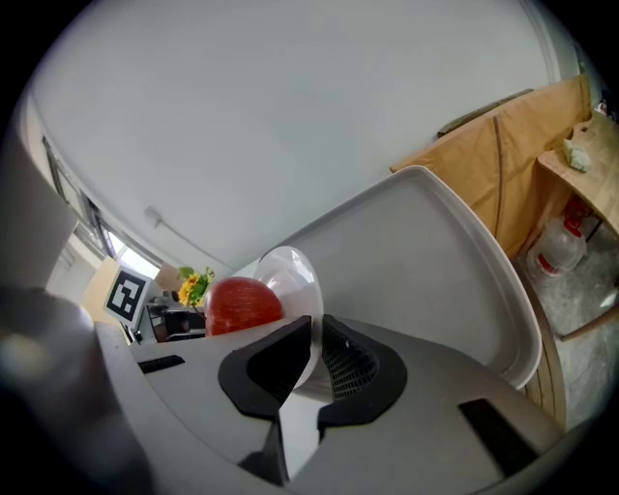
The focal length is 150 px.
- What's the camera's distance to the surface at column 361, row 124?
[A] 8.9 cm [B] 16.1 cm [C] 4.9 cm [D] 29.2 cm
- D
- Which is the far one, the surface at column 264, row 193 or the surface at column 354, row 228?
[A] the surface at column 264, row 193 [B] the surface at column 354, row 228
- A
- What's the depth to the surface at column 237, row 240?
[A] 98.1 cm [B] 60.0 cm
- B
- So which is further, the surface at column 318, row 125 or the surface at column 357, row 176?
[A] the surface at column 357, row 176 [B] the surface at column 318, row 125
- A
